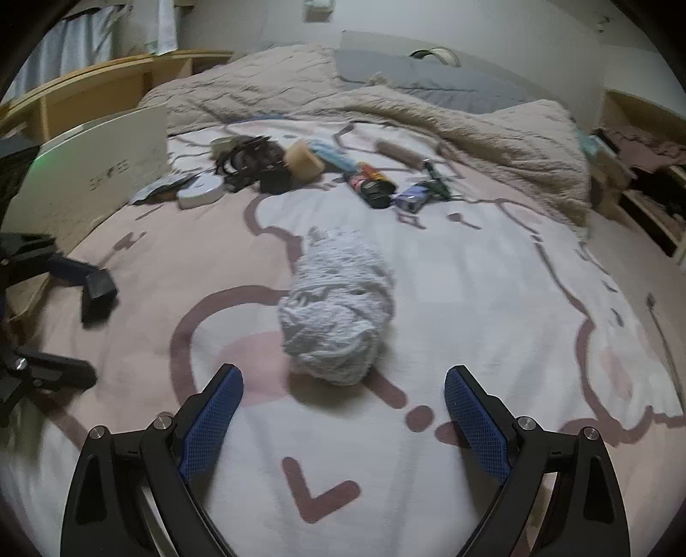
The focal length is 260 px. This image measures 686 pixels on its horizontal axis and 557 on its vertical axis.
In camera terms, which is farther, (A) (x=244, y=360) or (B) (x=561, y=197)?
(B) (x=561, y=197)

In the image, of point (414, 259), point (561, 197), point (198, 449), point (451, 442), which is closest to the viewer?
point (198, 449)

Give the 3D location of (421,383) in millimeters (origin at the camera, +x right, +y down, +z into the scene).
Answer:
(33, 39, 109)

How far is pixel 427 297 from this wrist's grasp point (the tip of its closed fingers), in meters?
0.062

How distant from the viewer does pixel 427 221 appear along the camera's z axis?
0.725 ft

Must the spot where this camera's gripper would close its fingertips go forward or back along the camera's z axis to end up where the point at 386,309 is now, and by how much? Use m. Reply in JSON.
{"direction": "back", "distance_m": 0.024}

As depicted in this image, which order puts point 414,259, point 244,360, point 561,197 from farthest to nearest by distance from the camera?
point 561,197, point 414,259, point 244,360

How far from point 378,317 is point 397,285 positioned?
62 millimetres

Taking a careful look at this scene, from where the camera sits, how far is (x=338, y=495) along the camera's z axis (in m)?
0.069

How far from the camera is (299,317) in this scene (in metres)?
0.093

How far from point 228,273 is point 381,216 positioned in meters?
0.133

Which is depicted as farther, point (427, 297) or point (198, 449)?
point (427, 297)

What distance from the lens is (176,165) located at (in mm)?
314

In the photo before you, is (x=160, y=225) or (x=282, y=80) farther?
(x=282, y=80)

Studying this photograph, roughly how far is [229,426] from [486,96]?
1019mm

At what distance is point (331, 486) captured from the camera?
0.072 meters

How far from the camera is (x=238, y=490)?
0.215ft

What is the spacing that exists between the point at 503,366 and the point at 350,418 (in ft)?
0.270

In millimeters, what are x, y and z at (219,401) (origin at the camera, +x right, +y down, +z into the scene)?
(-45, 38, 82)

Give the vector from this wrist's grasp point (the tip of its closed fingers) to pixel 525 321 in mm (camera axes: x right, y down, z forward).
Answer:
(113, -20, 10)

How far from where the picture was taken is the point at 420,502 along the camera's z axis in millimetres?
68

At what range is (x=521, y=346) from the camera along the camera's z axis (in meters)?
0.125

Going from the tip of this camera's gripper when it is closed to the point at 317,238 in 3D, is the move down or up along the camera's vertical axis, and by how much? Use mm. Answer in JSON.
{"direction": "up", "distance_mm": 63}

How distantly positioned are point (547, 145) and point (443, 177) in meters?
0.247

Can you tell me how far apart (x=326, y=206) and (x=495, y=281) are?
0.150m

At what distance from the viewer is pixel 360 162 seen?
29.9 cm

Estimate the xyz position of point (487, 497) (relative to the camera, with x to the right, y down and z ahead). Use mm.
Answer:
(54, 77, 68)
